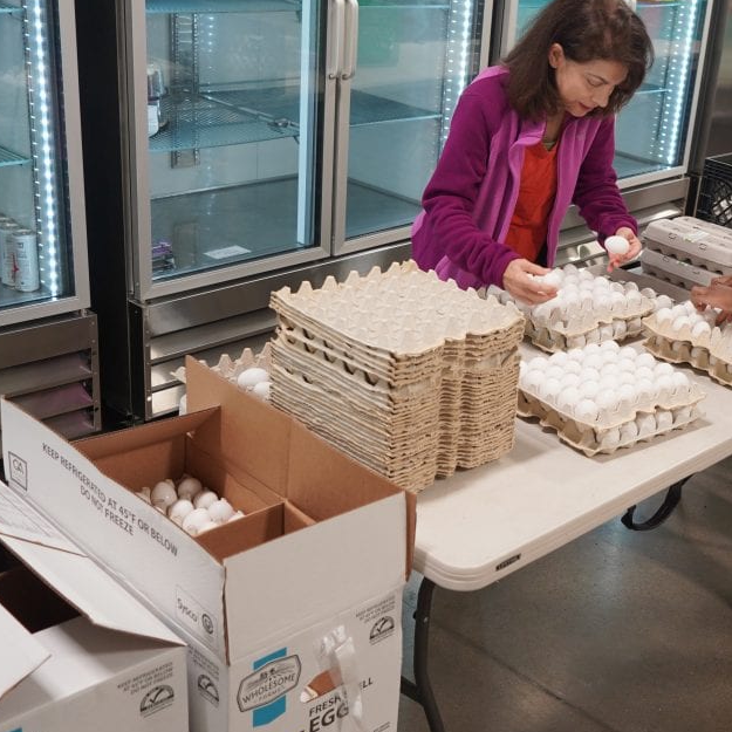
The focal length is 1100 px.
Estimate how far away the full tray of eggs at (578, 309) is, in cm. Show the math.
Endpoints: (486, 292), (670, 302)
Actual span ≈ 41.8 cm
Span in pixels = √((670 - 486)² + (302 - 292)²) = 184 px
Distance from the camera = focal length · actual span / span in pixels = 1100 · 41.8 / 184 = 249.9 cm
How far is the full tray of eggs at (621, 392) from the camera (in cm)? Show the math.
Endpoints: (518, 413), (695, 382)
Actual span ≈ 35.3 cm
Span in pixels = √((695 - 518)² + (413 - 382)²) = 180 px
Distance from the camera = focal length · actual span / span in pixels = 1100 · 35.3 / 180 = 215.7 cm
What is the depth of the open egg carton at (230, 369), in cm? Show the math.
Endpoints: (172, 375), (271, 359)
Actual span ≈ 19.9 cm
Span in pixels = √((271 - 172)² + (375 - 359)²) = 100 px
Distance from the camera = focal length · actual span / span in pixels = 1100 · 19.9 / 100 = 218.9 cm
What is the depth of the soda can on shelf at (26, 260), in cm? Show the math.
Endpoints: (23, 228), (28, 293)
Actual span ≈ 18.6 cm
Span in pixels = √((28 - 23)² + (293 - 228)²) = 65 px
Distance from the camera = focal length · actual span / span in pixels = 1100 · 18.6 / 65 = 314.8 cm
